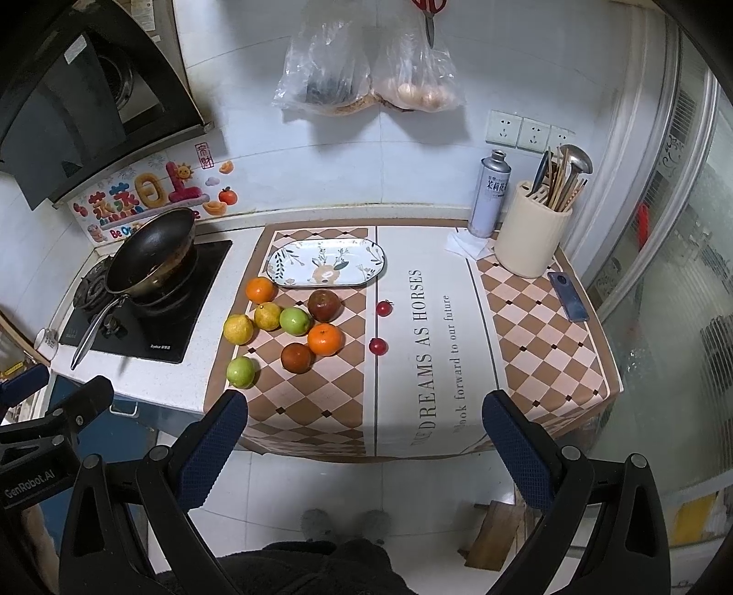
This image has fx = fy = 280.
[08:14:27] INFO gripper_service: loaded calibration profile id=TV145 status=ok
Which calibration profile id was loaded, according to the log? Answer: TV145
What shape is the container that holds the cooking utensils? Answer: It is a rounded, upright cylinder that is open at the top.
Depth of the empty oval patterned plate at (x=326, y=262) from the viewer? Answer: Estimated at 67.5 centimetres.
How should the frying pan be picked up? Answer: By its long handle, keeping it level.
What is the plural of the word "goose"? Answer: Geese
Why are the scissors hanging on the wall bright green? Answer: They aren't green; they're red.
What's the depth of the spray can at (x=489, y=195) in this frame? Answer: Looks like 61.5 centimetres.
